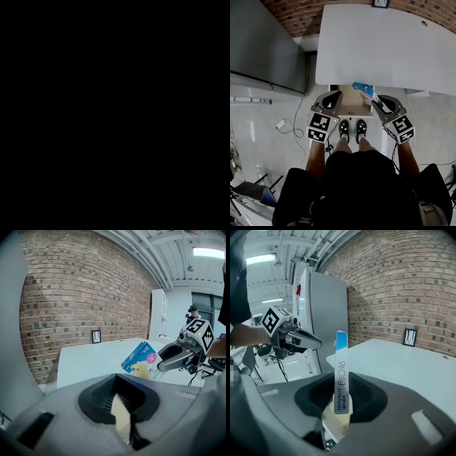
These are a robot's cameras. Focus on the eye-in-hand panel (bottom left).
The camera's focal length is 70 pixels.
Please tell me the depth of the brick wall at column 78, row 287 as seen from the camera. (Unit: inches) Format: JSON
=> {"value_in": 20.1}
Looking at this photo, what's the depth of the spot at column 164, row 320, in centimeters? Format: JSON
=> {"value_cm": 171.3}
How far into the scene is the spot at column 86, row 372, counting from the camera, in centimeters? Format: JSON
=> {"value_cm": 30.4}
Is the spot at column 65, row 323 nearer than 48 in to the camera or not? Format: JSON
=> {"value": true}
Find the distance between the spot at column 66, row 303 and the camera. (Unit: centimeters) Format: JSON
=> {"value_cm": 50.4}
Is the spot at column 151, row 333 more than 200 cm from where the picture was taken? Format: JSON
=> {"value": false}
